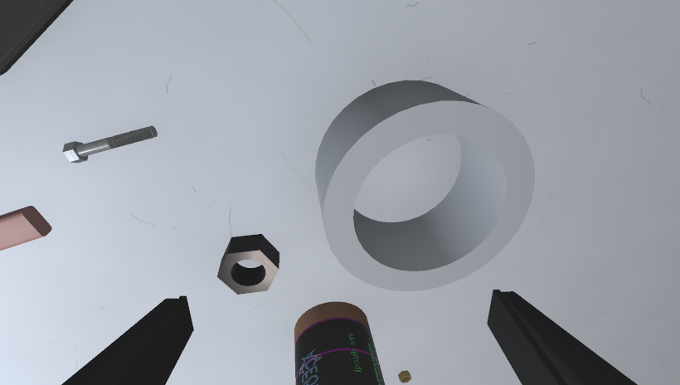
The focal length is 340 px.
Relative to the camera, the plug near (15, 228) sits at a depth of 17.9 centimeters.
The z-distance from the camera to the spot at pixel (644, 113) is 21.2 centimeters.
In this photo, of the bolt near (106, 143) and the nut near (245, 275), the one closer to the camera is the bolt.
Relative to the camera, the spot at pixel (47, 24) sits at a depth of 14.4 centimeters.
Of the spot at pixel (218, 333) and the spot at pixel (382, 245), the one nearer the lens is the spot at pixel (382, 245).
